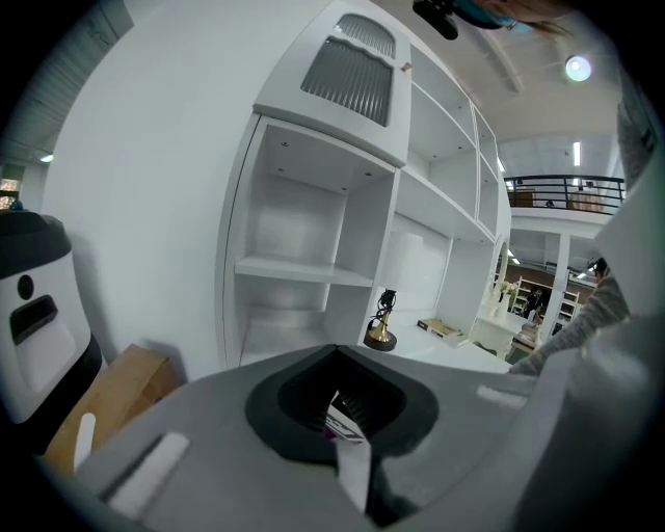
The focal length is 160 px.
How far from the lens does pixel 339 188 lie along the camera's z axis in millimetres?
436

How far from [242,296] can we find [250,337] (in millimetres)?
160

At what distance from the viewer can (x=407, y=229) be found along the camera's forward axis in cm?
63.4

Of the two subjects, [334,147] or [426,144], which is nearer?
[334,147]

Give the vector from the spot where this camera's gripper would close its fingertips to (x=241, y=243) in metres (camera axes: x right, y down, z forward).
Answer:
(-0.165, -0.094, 0.130)

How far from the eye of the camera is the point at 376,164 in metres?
0.27

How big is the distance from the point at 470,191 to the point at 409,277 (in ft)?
1.40

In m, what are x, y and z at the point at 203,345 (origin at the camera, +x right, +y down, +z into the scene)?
(-0.459, 0.272, 0.419)

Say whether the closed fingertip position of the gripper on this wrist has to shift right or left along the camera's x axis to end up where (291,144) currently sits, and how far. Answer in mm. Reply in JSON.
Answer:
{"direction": "left", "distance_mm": 89}

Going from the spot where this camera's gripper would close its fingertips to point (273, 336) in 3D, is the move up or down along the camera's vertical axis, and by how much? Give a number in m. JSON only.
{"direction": "down", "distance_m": 0.152}

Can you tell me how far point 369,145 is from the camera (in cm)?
24.0

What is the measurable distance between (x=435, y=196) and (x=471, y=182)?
0.936ft

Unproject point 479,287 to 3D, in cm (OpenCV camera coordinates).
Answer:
(70.8, 9.6, 60.5)

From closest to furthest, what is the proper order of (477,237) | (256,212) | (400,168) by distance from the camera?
(400,168) < (256,212) < (477,237)

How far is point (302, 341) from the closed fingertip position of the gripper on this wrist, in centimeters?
38.8

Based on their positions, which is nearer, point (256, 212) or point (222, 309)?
point (222, 309)

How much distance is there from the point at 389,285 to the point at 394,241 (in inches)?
5.09

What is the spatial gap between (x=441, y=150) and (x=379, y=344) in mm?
803

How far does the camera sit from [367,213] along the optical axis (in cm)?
36.4

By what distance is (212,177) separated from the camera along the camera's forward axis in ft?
1.13

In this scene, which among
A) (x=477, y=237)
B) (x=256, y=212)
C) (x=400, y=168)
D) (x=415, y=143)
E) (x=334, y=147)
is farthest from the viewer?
(x=477, y=237)

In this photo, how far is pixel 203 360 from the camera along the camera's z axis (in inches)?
16.71

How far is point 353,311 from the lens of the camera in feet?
1.20

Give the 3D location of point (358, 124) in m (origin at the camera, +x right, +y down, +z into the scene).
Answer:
(0.043, -0.256, 0.219)

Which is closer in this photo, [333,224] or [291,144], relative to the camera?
[291,144]

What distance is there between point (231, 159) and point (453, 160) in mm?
826

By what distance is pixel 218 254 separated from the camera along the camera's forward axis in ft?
0.67
